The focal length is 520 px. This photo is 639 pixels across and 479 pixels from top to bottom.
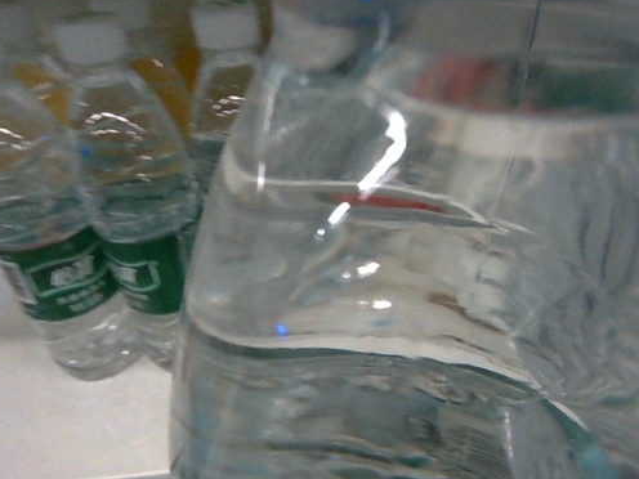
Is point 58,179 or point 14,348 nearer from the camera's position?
point 58,179

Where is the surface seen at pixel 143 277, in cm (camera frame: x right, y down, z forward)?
(-10.4, 2.3, 30.8)

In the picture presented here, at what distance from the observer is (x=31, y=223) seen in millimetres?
296

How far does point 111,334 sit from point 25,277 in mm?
69

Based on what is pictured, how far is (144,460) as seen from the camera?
1.011 feet

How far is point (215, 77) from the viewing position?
0.907ft

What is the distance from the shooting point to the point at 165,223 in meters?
0.30

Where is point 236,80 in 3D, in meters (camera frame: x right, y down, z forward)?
(-0.043, -0.083, 0.275)

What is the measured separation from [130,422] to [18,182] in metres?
0.16

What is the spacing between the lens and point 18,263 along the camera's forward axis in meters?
0.30

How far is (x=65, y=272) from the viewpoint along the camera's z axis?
1.029 feet

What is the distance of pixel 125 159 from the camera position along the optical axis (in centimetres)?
28.2

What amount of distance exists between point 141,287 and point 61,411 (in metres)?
0.12

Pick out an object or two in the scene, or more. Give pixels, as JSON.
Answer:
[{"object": "water", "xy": [433, 343]}]

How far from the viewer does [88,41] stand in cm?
25.7

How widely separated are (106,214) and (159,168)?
0.132 feet

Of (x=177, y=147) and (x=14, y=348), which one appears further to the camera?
(x=14, y=348)
